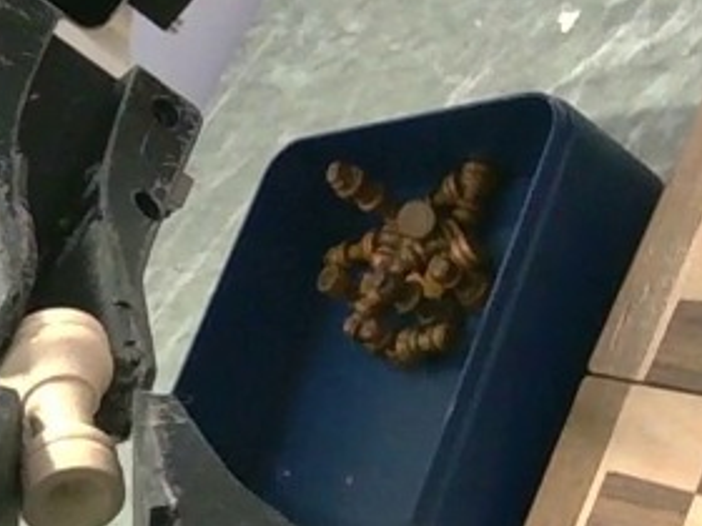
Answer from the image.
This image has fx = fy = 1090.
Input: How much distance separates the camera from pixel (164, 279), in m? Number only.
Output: 0.706
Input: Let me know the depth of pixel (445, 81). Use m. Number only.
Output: 0.574
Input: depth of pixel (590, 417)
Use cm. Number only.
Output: 37.3
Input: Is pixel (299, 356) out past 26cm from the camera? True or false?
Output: True.
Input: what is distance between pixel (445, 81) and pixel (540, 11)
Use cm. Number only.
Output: 5.7
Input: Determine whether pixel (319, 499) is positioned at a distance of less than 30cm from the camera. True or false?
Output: False.
